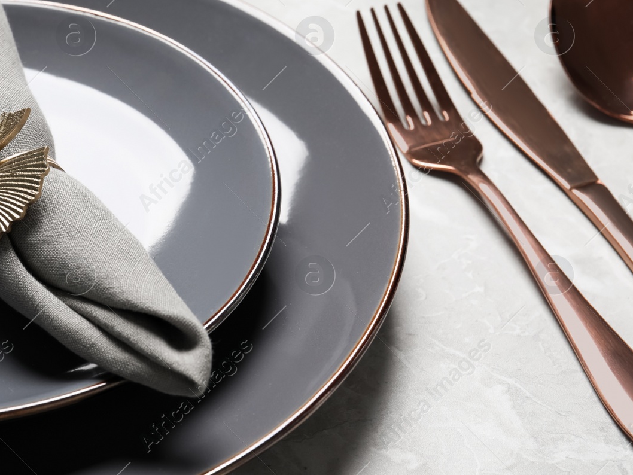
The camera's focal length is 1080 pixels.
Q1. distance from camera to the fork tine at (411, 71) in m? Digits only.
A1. 0.396

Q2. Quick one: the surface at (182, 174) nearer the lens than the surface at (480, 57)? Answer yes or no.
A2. Yes

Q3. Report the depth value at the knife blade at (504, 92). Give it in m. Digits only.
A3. 0.401

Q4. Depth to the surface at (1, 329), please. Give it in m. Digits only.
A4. 0.297

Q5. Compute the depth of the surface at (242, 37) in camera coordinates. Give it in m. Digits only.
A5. 0.387

